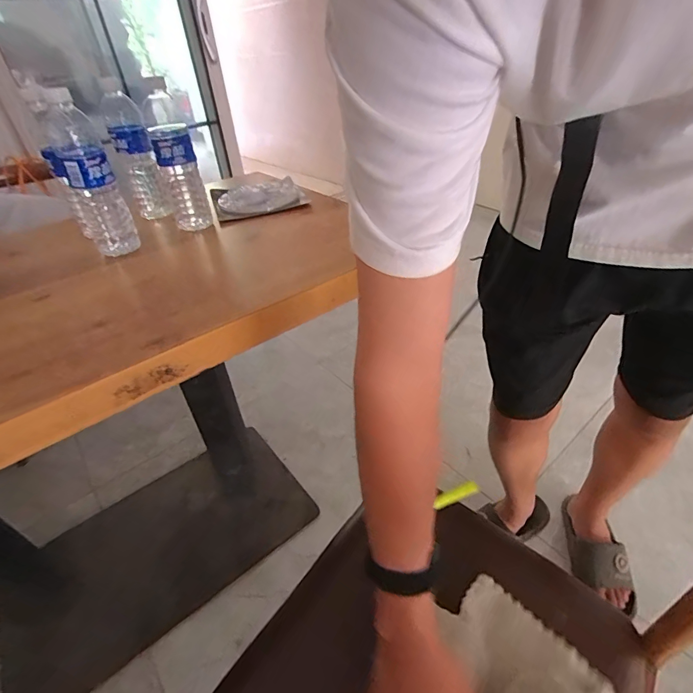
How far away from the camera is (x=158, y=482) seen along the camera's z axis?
105.9 centimetres

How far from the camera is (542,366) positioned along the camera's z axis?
0.52 metres

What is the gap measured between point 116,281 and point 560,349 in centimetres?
61.4

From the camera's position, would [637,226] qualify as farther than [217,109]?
No

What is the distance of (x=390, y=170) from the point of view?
0.731ft

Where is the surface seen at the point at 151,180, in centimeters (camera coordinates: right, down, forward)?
(-33.8, -28.7, 67.8)

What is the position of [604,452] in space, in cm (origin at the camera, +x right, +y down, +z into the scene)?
(49.9, 20.6, 75.6)

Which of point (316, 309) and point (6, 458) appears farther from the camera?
point (316, 309)

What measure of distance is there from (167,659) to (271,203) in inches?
35.64

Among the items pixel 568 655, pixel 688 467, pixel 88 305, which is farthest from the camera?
pixel 688 467

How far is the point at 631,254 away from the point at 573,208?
96 millimetres

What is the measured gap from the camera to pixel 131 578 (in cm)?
87.3

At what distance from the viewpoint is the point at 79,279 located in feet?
1.84

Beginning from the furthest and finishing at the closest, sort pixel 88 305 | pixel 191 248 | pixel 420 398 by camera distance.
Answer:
pixel 191 248, pixel 88 305, pixel 420 398

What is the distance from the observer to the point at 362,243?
10.82 inches

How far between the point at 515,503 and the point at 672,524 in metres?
0.44

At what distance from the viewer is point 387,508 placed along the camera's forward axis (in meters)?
0.34

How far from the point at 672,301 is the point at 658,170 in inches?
5.87

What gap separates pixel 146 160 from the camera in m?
0.68

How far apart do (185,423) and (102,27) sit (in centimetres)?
158.9

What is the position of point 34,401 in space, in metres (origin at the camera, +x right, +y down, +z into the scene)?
(-0.292, 0.051, 0.367)

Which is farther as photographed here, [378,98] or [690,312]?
[690,312]

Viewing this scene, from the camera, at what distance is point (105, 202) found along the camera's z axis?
1.828 ft
